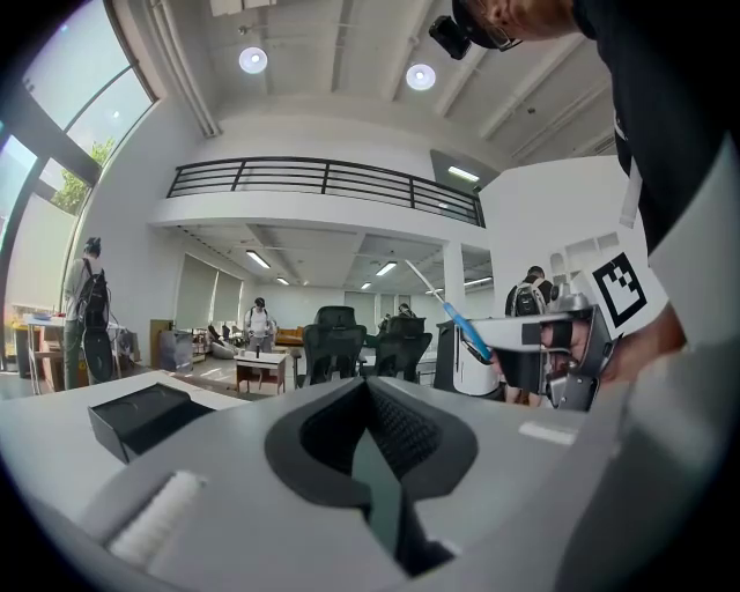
I need to know which of the spot at pixel (213, 302) and the spot at pixel (357, 228) is farther from the camera.
spot at pixel (213, 302)
Can you tell how far the spot at pixel (360, 291) is from the camera? (in m)
7.13
How much farther from the viewer is the spot at pixel (453, 227) than the spot at pixel (464, 379)? (in m)
1.08
